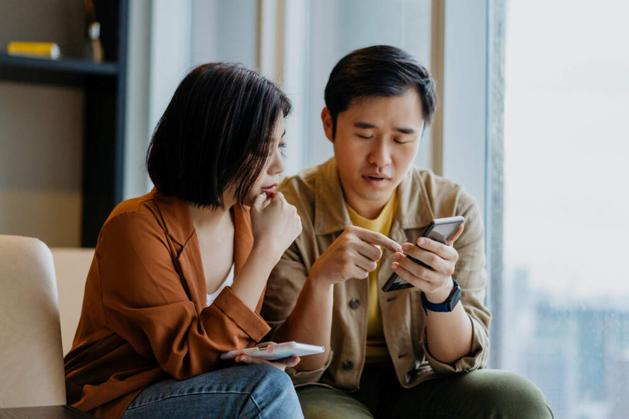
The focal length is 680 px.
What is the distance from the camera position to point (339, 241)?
52.1 inches

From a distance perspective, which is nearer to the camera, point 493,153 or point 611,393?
point 611,393

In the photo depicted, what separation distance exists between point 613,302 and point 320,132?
4.33 ft

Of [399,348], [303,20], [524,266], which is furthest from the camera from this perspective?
[303,20]

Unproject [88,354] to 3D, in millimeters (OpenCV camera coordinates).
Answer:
(-423, 271, 1261)

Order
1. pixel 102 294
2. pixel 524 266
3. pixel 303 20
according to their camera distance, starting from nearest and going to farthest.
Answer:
pixel 102 294
pixel 524 266
pixel 303 20

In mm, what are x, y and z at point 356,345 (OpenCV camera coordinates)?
(89, 288, 1432)

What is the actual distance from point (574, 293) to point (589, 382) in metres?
0.20

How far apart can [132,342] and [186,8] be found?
2.26m

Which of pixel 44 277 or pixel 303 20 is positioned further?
pixel 303 20

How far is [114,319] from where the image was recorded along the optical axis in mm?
1188

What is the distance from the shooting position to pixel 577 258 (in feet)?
5.20

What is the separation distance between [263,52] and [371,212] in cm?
136

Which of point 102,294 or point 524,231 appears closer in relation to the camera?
point 102,294

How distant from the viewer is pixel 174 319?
1.15 meters

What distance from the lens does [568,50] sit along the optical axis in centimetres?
163

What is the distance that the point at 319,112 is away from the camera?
8.31ft

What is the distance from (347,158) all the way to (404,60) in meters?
0.24

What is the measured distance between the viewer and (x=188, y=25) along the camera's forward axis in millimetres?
3119

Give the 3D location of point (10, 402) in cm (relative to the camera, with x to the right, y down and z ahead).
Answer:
(-53, 33, 117)

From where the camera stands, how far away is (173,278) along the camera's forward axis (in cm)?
120

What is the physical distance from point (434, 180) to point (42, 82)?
1.94 meters

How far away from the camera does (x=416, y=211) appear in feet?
5.02
